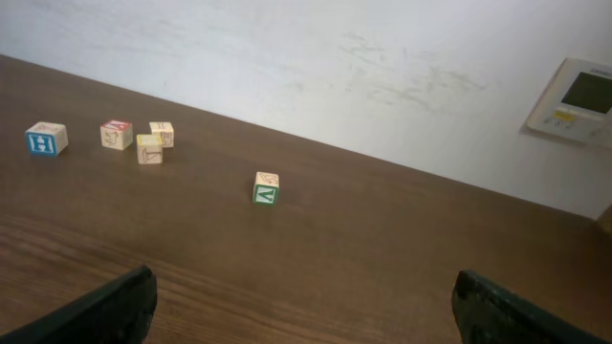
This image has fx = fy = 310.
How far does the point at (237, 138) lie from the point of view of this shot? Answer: 558 millimeters
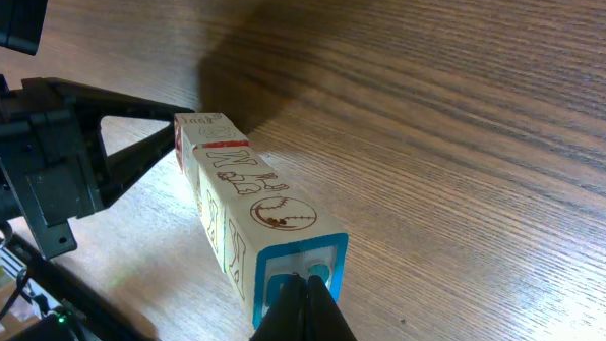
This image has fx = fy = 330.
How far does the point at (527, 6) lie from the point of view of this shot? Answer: 128 millimeters
